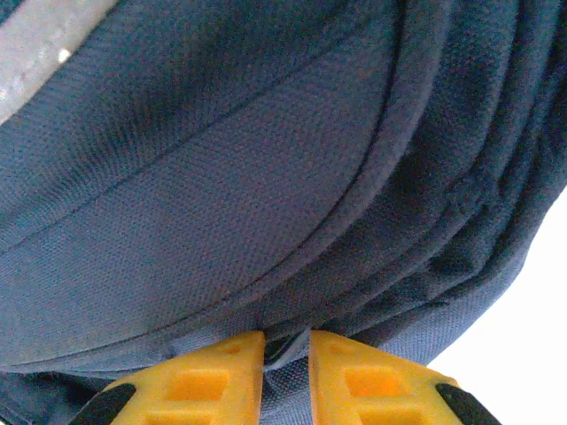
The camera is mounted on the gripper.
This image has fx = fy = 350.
camera-to-backpack located at [266, 177] distance: 7.4 centimetres.
point [382, 294] depth (from camera): 8.7 centimetres.
range to point [89, 203]: 8.3 centimetres.
point [231, 327] distance from lens: 8.9 centimetres.
point [233, 354] z distance from camera: 7.5 centimetres.
range to point [166, 373]: 6.7 centimetres.
point [539, 189] distance from lens: 7.4 centimetres.
point [365, 88] camera range: 6.4 centimetres.
